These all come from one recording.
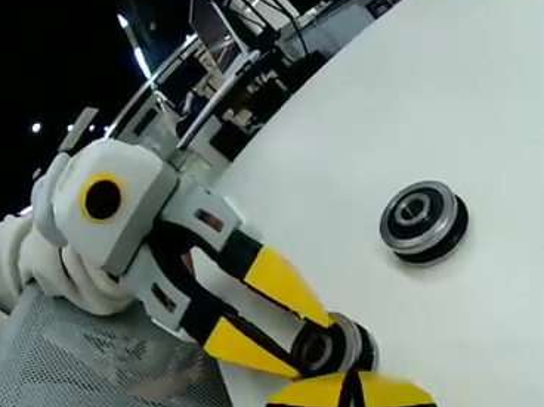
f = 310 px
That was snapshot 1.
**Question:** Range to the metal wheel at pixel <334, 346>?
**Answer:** about 125 mm

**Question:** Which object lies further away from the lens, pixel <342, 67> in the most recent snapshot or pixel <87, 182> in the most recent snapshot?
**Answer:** pixel <342, 67> in the most recent snapshot

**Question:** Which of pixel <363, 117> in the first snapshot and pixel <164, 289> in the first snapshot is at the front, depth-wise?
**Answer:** pixel <164, 289> in the first snapshot

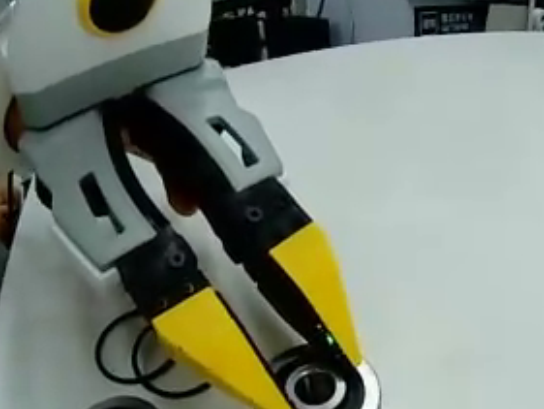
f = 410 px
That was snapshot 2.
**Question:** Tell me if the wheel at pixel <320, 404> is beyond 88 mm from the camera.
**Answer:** yes

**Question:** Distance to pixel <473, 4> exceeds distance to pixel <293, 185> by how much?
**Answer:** about 1516 mm

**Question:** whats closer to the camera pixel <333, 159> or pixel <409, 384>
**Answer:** pixel <409, 384>

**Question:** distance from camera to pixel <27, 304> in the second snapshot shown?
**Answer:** about 206 mm

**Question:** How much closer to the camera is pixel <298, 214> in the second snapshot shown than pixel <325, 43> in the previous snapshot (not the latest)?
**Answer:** 2036 mm

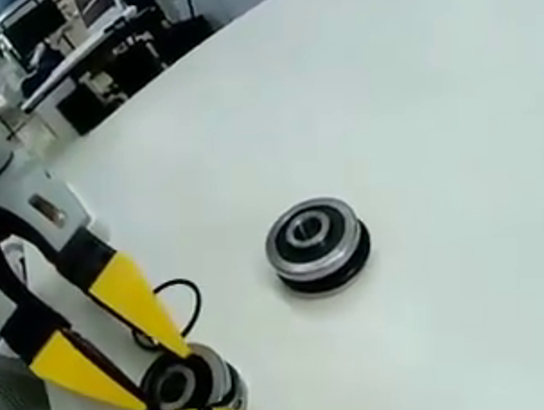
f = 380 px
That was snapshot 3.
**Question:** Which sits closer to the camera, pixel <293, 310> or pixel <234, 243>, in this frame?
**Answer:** pixel <293, 310>

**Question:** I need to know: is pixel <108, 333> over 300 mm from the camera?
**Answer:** no

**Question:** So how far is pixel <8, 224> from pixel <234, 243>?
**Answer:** about 118 mm

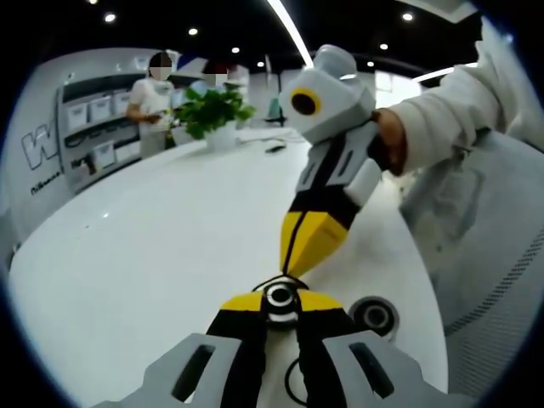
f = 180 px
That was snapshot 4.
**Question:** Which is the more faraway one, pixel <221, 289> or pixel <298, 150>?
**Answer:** pixel <298, 150>

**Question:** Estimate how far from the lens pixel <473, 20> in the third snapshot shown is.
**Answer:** about 274 mm

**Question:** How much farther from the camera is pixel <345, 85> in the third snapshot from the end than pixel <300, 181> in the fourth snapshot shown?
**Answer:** 271 mm

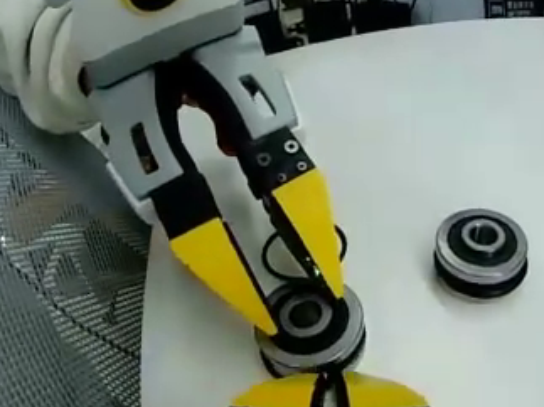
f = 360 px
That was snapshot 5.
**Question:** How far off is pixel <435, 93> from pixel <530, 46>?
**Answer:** about 258 mm

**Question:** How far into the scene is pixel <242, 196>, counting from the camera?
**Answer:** about 236 mm

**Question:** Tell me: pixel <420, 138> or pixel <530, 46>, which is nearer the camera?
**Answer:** pixel <420, 138>

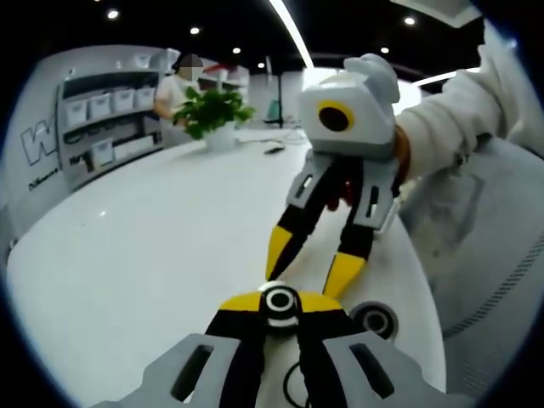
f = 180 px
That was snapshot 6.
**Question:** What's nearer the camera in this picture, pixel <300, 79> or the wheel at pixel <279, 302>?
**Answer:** the wheel at pixel <279, 302>

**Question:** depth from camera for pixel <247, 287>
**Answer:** about 150 mm

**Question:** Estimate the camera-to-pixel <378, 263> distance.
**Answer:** about 169 mm

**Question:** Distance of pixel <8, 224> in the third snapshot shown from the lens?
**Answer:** about 142 mm

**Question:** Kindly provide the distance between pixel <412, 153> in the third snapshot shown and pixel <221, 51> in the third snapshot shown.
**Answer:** about 392 mm

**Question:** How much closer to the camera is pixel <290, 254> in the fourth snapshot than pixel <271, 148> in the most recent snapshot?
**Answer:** 609 mm

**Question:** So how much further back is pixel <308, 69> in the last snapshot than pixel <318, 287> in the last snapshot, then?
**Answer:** about 3825 mm

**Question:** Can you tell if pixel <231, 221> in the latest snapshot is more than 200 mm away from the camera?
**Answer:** yes

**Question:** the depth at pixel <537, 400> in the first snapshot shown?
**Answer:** about 60 mm

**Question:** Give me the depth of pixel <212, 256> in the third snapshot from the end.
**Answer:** about 185 mm

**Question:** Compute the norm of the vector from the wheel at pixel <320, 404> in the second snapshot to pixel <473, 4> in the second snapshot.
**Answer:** about 2256 mm

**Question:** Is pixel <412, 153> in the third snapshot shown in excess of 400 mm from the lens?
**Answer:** no

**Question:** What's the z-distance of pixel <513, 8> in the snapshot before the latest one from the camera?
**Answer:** about 1469 mm

